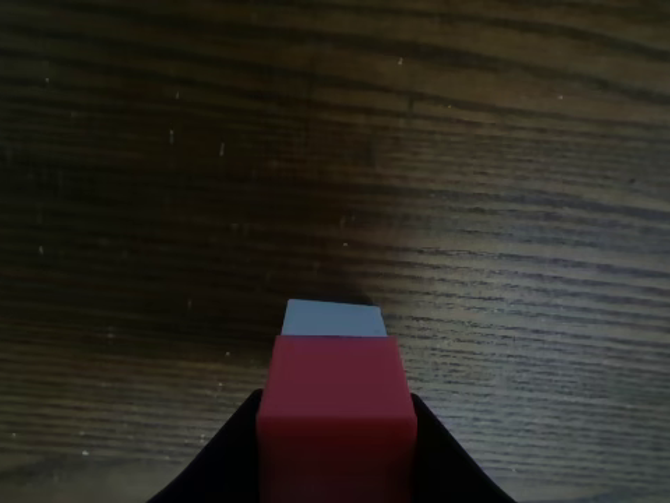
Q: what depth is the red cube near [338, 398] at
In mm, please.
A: 79
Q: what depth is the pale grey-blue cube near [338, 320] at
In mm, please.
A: 117
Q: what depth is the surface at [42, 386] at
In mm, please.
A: 131
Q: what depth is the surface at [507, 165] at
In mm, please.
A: 119
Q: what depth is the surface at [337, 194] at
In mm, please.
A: 120
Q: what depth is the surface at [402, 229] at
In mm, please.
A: 123
